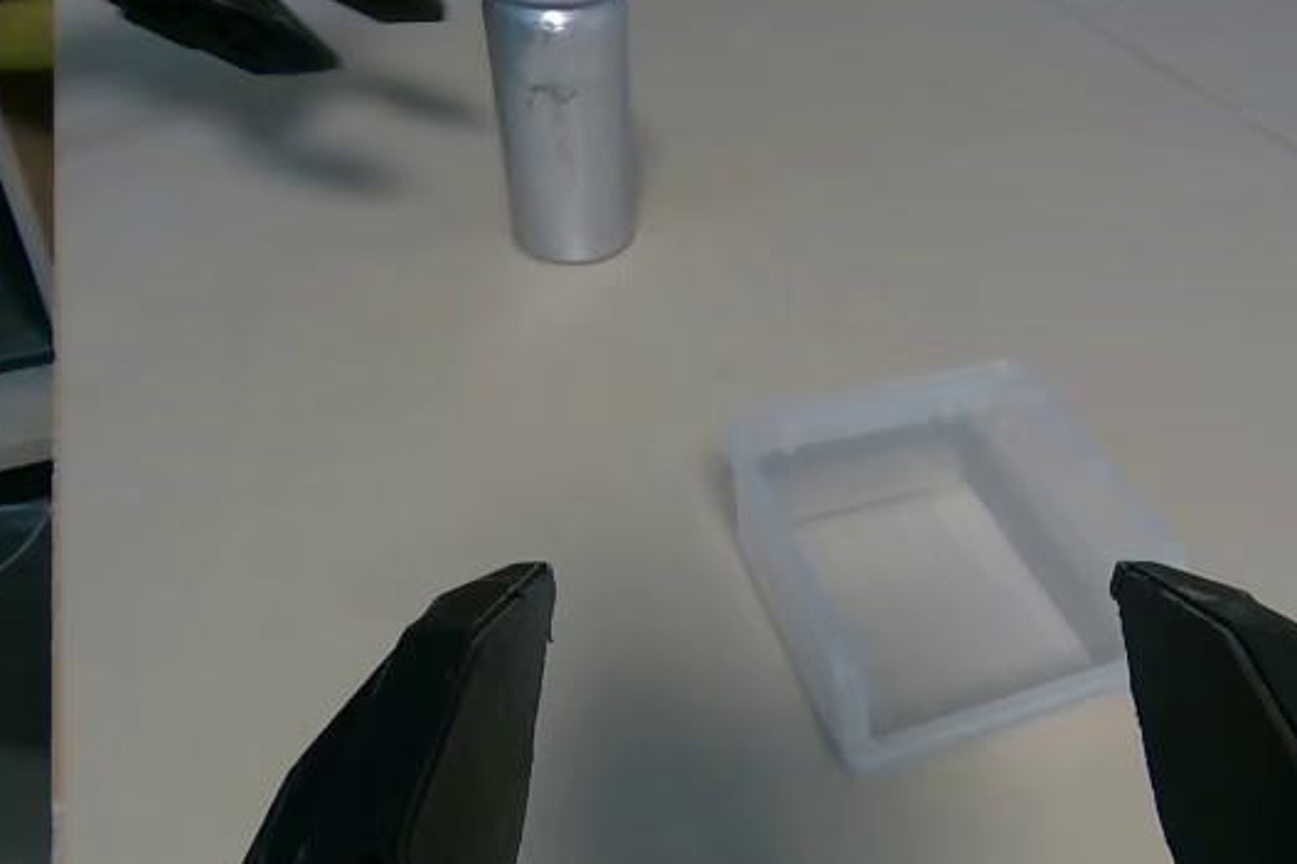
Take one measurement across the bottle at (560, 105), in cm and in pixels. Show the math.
True span: about 5.1 cm
Endpoints: (499, 111), (631, 99)
Span in pixels = sqrt((631 - 499)^2 + (111 - 99)^2) = 133 px
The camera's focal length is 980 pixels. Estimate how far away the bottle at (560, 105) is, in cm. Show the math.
Depth = focal length * true span / span in pixels = 980 * 5.1 / 133 = 37.6 cm
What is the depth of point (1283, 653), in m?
0.095
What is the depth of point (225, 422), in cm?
32.3
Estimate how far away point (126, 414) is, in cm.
32.3
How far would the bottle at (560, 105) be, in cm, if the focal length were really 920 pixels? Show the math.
Depth = focal length * true span / span in pixels = 920 * 5.1 / 133 = 35.3 cm
